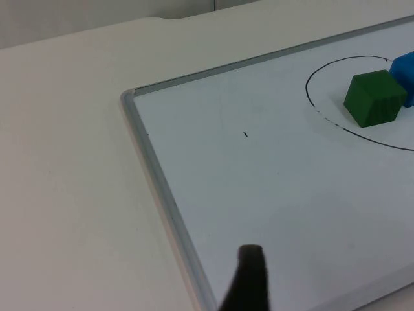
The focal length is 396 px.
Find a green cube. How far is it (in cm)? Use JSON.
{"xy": [375, 98], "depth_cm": 49.2}
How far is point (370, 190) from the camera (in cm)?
46.3
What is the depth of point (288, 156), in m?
0.499
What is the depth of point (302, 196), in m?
0.459
